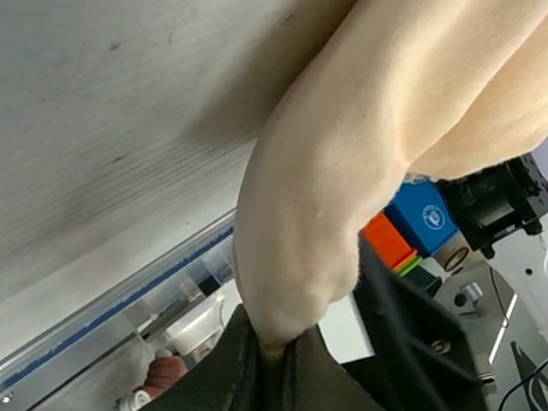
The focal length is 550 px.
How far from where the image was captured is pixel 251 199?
0.12 meters

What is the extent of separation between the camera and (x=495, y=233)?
0.47 meters

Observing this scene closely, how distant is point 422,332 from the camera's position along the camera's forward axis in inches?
7.69

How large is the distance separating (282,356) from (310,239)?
24 millimetres

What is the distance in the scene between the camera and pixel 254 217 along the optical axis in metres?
0.11

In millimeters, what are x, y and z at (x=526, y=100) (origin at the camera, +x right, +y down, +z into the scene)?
(58, -24, 124)

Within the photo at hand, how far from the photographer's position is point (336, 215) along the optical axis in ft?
0.36

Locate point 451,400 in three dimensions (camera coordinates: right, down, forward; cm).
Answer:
(6.3, 6.9, 18.4)

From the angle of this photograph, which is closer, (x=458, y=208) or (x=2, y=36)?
(x=2, y=36)

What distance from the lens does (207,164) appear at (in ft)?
0.48

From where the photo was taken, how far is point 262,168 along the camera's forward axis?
0.364 ft

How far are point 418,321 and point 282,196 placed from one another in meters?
0.11

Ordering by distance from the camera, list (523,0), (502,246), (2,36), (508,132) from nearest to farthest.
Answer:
(2,36)
(523,0)
(508,132)
(502,246)

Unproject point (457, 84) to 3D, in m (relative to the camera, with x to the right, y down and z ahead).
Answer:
(0.036, -0.024, 0.107)

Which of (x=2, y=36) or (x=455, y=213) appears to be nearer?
(x=2, y=36)

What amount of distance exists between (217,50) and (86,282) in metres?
0.13

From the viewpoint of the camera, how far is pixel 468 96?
0.11 metres

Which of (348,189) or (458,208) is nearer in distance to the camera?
(348,189)

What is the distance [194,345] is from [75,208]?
1.03 metres

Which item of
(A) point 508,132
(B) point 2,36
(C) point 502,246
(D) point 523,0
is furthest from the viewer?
(C) point 502,246

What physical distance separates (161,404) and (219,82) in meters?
0.05

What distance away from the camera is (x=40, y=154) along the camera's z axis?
7.3 centimetres
